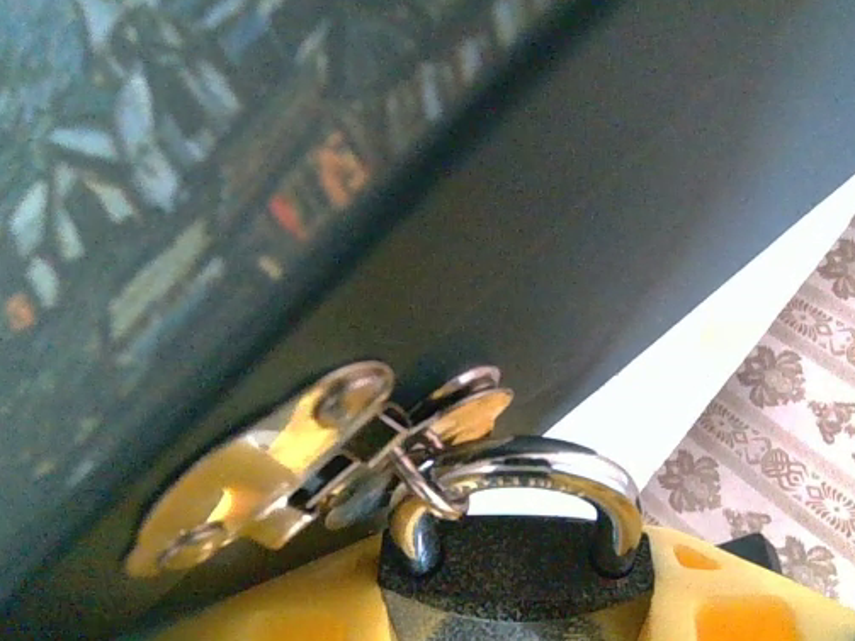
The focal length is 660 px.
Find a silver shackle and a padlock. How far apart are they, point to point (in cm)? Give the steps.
Silver shackle: at (551, 465), depth: about 6.9 cm
Padlock: at (502, 601), depth: about 7.1 cm
Gap in the image plane: about 1.6 cm
Depth gap = 7.1 - 6.9 = 0.2 cm
Straight-line distance = sqrt(gap in the image plane^2 + depth gap^2) = sqrt(1.6^2 + 0.2^2) = 1.6 cm
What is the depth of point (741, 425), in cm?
69.9
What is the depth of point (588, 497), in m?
0.071
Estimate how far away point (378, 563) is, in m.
0.081
